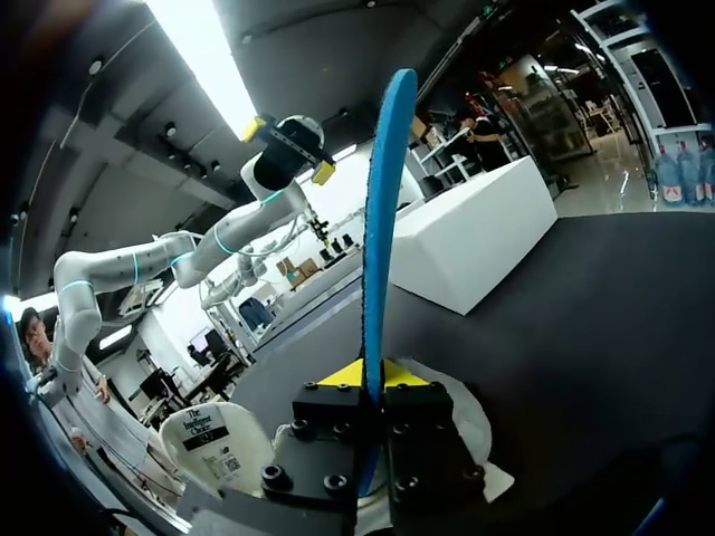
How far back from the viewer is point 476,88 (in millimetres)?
2186

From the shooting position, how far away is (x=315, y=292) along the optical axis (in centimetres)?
156.7

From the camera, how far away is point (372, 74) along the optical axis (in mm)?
3162

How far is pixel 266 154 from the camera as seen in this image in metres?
0.29

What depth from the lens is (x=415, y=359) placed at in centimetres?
30.8

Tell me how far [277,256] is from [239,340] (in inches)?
108.34

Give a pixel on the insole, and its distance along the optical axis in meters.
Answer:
(380, 223), 0.077 meters

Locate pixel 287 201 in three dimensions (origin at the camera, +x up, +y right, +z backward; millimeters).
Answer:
(162, -191, -476)

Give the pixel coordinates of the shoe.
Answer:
[475, 430]

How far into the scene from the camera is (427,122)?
375.9cm

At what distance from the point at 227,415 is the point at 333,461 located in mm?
106

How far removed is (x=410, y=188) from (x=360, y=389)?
16.300 ft

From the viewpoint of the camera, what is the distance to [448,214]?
0.29 m

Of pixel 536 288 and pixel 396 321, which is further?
pixel 396 321

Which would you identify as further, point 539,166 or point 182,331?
point 182,331

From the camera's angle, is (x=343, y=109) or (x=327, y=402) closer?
(x=327, y=402)

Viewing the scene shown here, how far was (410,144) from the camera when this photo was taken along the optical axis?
14.863ft

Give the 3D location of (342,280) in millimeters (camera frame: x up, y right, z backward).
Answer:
(-34, -184, -1338)

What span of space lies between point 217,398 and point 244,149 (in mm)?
3896
